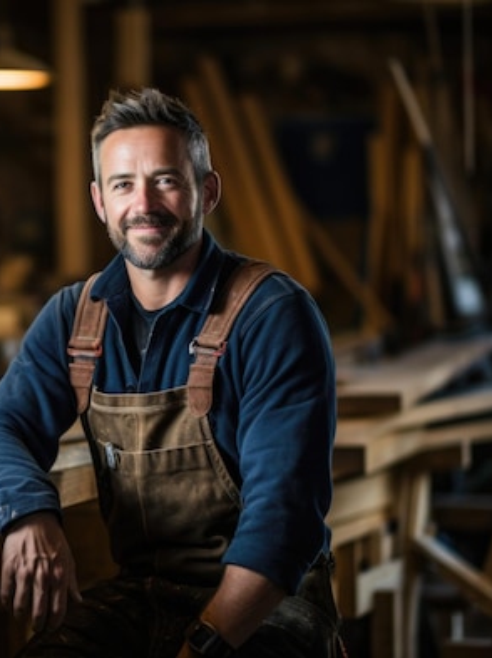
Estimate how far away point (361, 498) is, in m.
3.97
